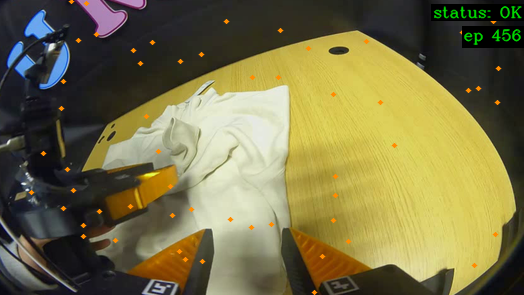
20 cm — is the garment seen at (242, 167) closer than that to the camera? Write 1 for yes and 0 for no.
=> 0
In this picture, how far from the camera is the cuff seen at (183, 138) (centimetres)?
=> 34.5
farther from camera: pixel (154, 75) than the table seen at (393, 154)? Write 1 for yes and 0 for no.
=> 1
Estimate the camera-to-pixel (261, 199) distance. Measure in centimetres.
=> 25.1
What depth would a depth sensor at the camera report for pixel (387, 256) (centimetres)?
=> 16.0
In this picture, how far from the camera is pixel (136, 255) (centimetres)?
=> 23.8
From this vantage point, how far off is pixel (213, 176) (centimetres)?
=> 31.5
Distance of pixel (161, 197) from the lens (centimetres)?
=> 31.9
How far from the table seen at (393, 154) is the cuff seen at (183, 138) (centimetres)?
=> 34.5
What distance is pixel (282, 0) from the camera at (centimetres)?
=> 40.1
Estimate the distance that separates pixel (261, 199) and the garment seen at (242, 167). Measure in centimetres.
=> 6.9
